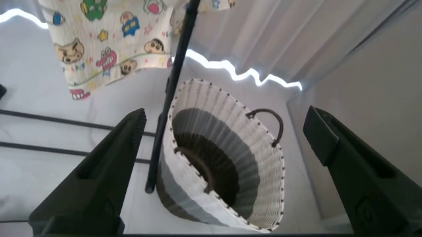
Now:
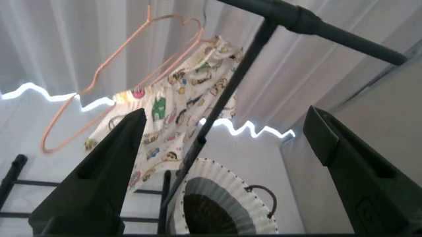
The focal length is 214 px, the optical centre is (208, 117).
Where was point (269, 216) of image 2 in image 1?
[273, 145]
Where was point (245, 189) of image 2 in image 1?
[247, 116]
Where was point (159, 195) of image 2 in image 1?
[153, 137]
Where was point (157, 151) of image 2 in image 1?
[136, 24]
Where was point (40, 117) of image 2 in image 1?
[23, 50]
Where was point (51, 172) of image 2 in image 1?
[33, 104]
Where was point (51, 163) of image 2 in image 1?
[33, 95]
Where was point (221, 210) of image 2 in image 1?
[219, 152]
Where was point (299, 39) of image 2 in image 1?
out of view
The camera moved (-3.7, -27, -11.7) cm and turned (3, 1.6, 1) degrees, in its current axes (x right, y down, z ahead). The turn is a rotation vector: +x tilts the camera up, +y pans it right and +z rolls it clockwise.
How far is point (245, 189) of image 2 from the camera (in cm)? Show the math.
In image 1: (247, 116)
Lens distortion: small
Corrected for the turn = (247, 116) rotated by (-3, -1.6, -1) degrees = (241, 127)
Shift in y = 127 - 189 = -62 px
Pixels from centre = 127 - 117 = 10 px
Depth = (focal length * move down - pixels from centre * move ahead) / shift = (214 * (-27) - 10 * (-11.7)) / (-62) = (-5778 - (-117)) / (-62) = -5661 / (-62) = 91.3 cm
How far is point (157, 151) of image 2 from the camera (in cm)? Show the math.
In image 1: (136, 24)
Lens distortion: small
Corrected for the turn = (136, 24) rotated by (-3, -1.6, -1) degrees = (129, 37)
Shift in y = 37 - 151 = -114 px
Pixels from centre = 37 - 117 = -80 px
Depth = (focal length * move down - pixels from centre * move ahead) / shift = (214 * (-27) - (-80) * (-11.7)) / (-114) = (-5778 - 936) / (-114) = -6714 / (-114) = 58.9 cm
